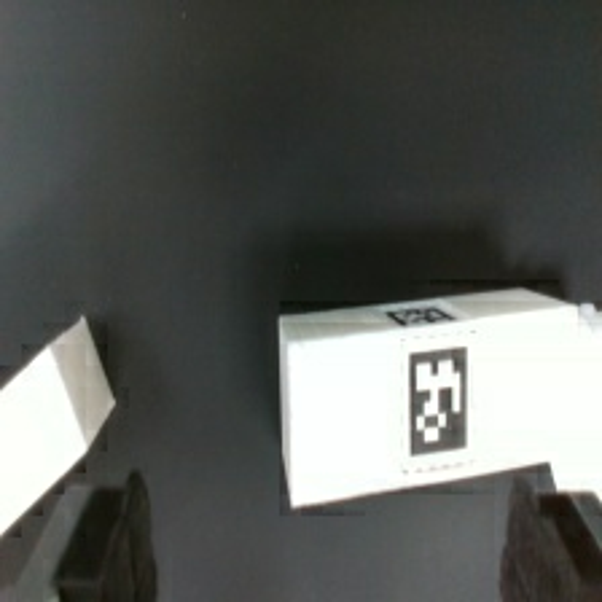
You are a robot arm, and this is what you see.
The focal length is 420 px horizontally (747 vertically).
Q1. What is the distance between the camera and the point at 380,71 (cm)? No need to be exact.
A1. 16

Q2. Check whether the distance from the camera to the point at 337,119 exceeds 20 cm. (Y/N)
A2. N

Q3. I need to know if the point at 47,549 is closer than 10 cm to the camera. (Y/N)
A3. Y

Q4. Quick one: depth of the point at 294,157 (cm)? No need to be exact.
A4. 16

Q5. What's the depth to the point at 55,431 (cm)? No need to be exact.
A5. 13

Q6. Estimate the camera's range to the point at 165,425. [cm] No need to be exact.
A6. 16

